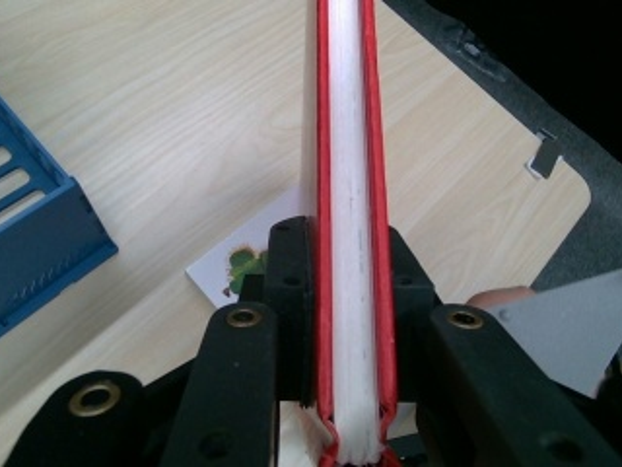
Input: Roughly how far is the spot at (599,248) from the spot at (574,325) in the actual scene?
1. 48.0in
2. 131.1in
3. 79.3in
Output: 1
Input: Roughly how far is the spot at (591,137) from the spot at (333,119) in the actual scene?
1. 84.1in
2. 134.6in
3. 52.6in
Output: 3
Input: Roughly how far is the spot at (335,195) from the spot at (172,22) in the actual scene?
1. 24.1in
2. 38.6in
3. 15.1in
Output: 3
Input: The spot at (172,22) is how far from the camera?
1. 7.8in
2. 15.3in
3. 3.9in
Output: 2
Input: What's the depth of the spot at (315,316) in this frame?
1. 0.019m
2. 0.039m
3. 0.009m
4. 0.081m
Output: 4
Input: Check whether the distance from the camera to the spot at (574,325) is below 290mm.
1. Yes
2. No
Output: 1
